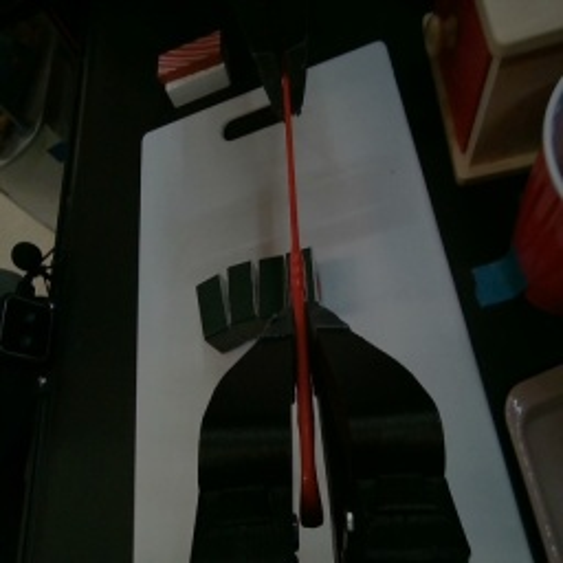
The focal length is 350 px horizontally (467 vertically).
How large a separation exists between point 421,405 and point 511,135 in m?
0.249

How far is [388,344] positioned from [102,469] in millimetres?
250

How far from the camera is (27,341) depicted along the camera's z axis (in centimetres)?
32.4

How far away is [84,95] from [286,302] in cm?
38.4

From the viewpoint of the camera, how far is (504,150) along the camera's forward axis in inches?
10.39

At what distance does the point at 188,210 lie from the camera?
0.348m

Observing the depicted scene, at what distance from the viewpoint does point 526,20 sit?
197 mm

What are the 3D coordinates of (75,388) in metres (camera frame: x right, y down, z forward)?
(-0.195, 0.075, 0.319)

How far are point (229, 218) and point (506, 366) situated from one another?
246 mm

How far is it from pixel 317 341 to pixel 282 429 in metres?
0.036

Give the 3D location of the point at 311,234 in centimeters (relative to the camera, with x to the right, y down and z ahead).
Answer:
(2.4, -3.2, 30.7)

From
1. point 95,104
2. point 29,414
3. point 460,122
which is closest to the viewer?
point 460,122

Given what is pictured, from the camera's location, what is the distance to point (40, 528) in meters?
0.288

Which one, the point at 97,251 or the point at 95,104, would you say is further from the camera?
the point at 95,104

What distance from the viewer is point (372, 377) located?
8.4cm

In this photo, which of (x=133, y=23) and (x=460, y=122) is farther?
(x=133, y=23)

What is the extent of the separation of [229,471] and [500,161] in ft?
0.955

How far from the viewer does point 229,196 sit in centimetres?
34.0

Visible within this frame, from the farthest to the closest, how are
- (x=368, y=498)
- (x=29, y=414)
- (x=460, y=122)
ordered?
1. (x=29, y=414)
2. (x=460, y=122)
3. (x=368, y=498)

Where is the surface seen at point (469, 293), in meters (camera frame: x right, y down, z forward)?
(0.141, 0.007, 0.260)

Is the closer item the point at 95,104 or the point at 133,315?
the point at 133,315

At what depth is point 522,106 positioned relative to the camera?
0.233 m

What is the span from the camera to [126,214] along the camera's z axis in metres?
0.368
